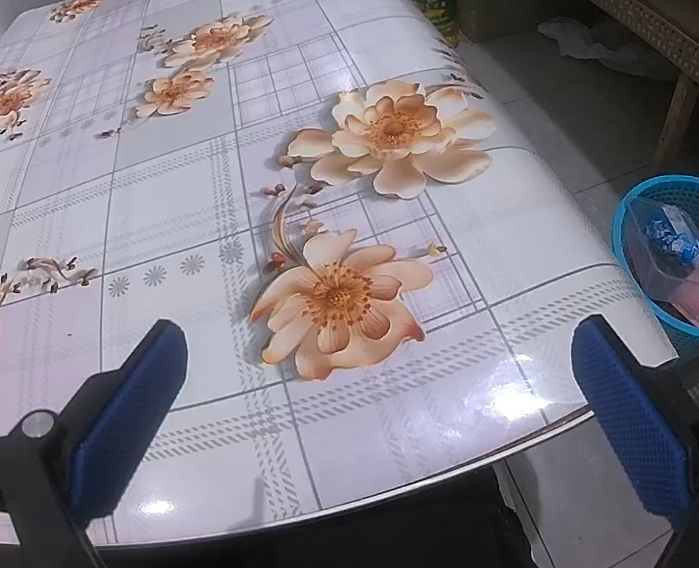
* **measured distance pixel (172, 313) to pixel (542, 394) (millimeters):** 187
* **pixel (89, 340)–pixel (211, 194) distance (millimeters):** 118
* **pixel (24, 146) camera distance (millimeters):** 365
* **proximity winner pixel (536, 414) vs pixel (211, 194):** pixel (536, 414)
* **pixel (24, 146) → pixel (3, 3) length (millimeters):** 538
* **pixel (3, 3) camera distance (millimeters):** 595
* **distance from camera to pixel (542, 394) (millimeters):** 192
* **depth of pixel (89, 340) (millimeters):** 245
